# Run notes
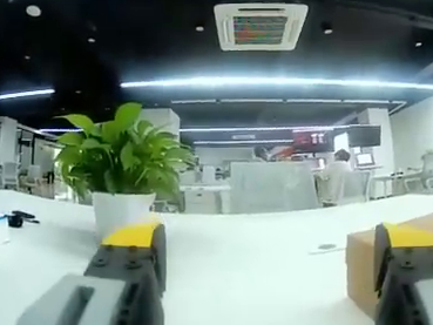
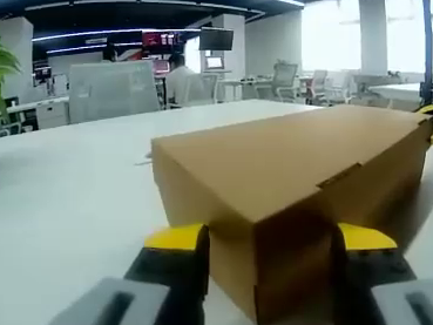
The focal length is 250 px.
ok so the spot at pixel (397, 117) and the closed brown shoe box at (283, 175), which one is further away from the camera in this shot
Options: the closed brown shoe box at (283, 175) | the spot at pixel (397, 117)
the spot at pixel (397, 117)
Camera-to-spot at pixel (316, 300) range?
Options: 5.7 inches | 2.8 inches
5.7 inches
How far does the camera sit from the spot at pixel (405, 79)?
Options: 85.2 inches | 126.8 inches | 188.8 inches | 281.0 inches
126.8 inches
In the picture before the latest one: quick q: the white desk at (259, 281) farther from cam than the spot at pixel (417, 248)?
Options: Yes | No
Yes
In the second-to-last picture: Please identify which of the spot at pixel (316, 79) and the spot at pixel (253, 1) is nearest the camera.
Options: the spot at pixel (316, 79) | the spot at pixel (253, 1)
the spot at pixel (253, 1)
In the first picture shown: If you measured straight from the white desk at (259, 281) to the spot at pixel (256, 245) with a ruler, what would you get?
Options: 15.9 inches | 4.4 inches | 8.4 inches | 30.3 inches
8.4 inches
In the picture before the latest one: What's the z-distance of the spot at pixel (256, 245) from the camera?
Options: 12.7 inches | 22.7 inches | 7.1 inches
22.7 inches
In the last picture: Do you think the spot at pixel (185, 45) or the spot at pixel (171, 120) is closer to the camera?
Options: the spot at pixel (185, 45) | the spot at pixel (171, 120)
the spot at pixel (171, 120)
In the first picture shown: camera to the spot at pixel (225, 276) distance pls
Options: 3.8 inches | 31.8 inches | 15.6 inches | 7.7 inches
15.6 inches
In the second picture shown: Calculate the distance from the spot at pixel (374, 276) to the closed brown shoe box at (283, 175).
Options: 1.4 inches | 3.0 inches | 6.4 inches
3.0 inches
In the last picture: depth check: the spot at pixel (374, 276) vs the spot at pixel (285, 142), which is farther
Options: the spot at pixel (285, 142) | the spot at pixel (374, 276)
the spot at pixel (285, 142)
